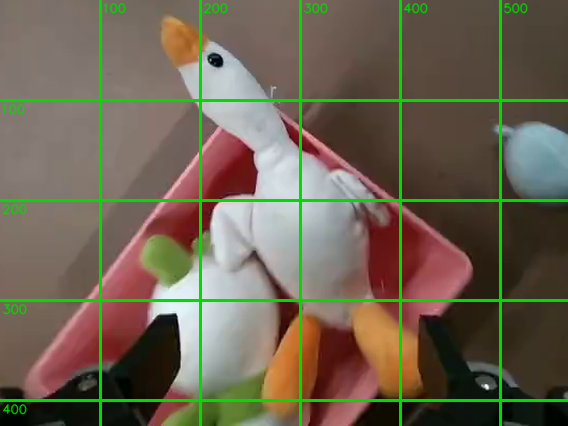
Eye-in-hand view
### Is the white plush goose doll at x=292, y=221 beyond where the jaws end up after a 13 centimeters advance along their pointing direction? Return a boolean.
True

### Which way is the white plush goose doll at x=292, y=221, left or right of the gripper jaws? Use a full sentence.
Relative to the gripper, the white plush goose doll at x=292, y=221 is on the left.

